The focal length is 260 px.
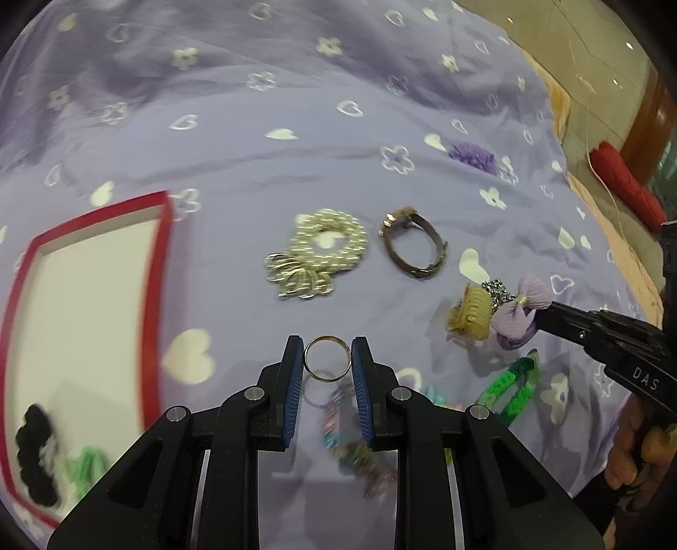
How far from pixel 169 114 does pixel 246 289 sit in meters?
0.309

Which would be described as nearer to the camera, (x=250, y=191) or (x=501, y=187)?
(x=250, y=191)

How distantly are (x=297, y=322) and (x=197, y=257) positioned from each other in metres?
0.097

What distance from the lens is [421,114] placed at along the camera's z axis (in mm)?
380

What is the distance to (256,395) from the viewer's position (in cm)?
7.8

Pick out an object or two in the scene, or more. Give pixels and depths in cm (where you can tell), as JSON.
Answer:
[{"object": "green clip", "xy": [514, 389], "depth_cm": 14.5}, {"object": "beaded bracelet", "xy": [351, 440]}, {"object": "pearl bracelet", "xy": [321, 254]}, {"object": "black scrunchie", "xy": [36, 452]}, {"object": "thin gold ring", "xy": [328, 359]}, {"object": "hair tie", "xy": [522, 313]}]

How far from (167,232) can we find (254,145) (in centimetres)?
14.5

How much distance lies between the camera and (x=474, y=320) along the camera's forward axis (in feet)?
0.514

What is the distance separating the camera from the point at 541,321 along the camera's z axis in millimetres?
131

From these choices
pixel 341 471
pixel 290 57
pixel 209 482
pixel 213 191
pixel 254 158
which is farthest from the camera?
pixel 290 57

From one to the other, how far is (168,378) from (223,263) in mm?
96

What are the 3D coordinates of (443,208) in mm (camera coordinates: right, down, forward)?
(124, -75, 254)

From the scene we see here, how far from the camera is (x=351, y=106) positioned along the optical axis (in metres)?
0.345

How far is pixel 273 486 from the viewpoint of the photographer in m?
0.107

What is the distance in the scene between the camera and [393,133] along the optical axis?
0.335m

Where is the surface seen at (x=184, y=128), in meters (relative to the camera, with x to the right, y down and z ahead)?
(-0.187, -0.198, 0.266)

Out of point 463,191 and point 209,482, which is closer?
point 209,482

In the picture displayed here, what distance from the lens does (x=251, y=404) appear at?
0.074 m
